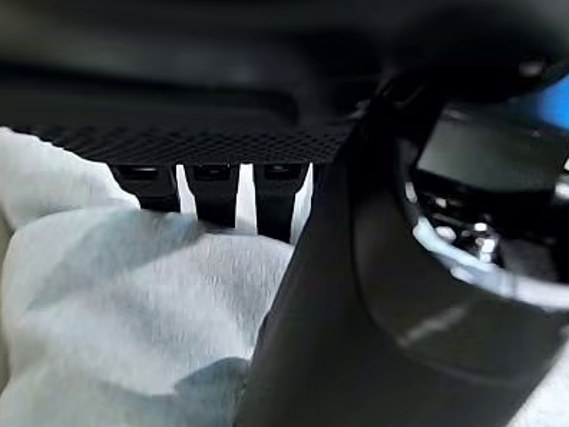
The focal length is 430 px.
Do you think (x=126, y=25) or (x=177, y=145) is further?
(x=177, y=145)

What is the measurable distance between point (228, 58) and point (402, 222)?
0.033 metres

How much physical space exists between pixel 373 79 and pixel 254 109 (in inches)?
0.71

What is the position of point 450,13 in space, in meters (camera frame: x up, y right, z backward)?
(0.024, 0.020, -0.053)

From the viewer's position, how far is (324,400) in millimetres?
75

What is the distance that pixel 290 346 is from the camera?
0.081 m

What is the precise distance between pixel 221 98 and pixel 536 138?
45mm

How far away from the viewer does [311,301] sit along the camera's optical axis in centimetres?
7.5

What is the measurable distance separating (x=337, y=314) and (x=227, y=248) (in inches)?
2.89

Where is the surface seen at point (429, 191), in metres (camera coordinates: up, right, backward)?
(0.003, 0.022, -0.068)

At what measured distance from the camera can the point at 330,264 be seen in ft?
0.232

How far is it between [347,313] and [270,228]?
0.065 meters

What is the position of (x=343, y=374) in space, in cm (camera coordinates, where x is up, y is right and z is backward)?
(-2.6, 0.9, -7.1)

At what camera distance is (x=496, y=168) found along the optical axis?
66 mm

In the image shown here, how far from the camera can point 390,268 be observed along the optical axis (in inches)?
2.47

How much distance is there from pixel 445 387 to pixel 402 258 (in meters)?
0.020

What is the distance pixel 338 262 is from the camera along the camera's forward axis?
0.069m

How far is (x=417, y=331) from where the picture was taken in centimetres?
6.2

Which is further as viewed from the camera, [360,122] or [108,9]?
[360,122]

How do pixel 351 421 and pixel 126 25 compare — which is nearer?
pixel 126 25

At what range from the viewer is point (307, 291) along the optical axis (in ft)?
0.250
